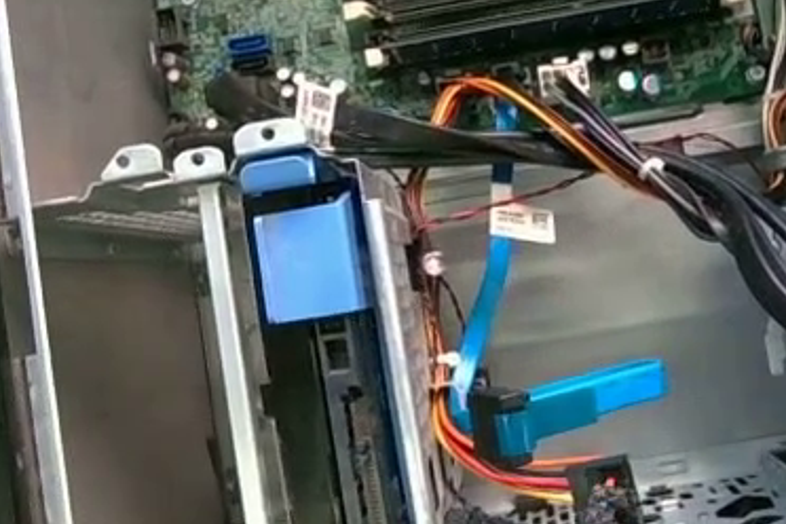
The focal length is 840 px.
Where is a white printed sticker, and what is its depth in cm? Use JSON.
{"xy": [520, 222], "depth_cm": 29.7}
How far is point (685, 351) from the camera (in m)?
0.35
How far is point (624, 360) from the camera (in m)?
0.35
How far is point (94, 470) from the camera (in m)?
0.24
